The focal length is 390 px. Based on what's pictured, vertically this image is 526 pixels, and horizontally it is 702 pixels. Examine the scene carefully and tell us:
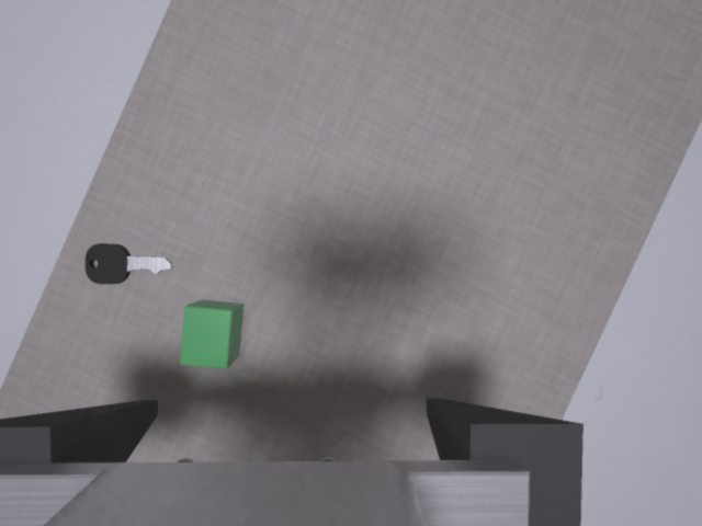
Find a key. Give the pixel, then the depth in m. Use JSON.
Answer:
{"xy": [119, 263], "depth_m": 0.185}

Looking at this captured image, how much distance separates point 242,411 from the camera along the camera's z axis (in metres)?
0.19

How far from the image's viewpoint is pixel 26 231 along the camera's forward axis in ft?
0.62

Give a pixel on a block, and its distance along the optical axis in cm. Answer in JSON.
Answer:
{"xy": [212, 333], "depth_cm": 16.9}

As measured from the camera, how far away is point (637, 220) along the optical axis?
195mm

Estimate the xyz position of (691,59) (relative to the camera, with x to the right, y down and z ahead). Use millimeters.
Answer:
(170, -102, 193)

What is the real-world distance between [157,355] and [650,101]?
0.28 m

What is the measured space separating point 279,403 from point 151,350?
6.8 cm

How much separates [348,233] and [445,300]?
0.194 feet

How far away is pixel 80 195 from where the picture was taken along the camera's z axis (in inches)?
7.41

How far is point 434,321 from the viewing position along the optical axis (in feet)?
0.64

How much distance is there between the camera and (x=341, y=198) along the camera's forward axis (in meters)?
0.19

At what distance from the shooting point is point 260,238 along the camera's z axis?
0.19 meters

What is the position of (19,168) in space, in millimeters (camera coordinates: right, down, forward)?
(-160, -46, 187)

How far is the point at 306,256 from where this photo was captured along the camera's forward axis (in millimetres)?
191

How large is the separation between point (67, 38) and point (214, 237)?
11.8 cm
